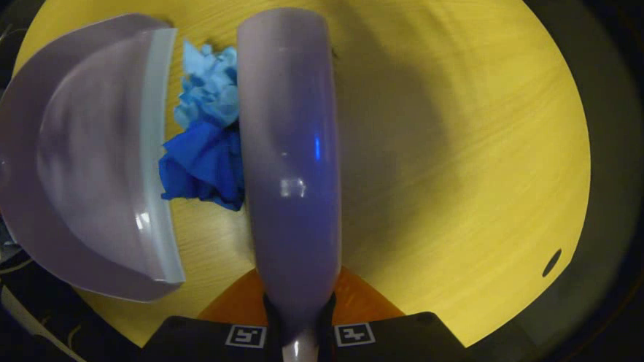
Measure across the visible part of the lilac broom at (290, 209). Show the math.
Actual size: about 4.0 cm
Edges: (248, 212), (341, 207)
Size in pixels = sqrt((341 - 248)^2 + (212 - 207)^2) = 93 px
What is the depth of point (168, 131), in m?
0.15
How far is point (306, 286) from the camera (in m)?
0.09
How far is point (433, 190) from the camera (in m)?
0.14
